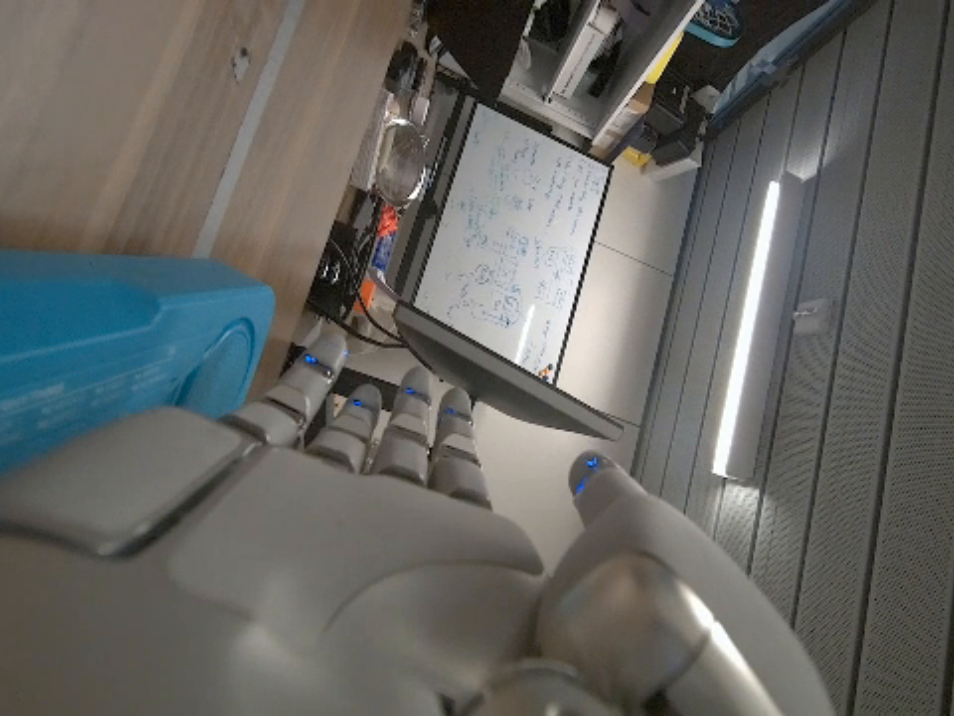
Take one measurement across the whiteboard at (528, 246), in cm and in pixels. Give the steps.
Real size ≈ 71.5 cm
Edges: (442, 218), (583, 264)
Size in the image = √((583 - 442)² + (264 - 218)²) = 148 px
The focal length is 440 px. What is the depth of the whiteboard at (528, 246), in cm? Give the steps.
Depth = focal length × real size / size in the image = 440 × 71.5 / 148 = 212.6 cm
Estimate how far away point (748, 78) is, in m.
2.222
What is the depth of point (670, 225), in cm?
247.6
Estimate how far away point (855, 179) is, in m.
1.624
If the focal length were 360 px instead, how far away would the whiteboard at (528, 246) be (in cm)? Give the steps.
Depth = focal length × real size / size in the image = 360 × 71.5 / 148 = 173.9 cm
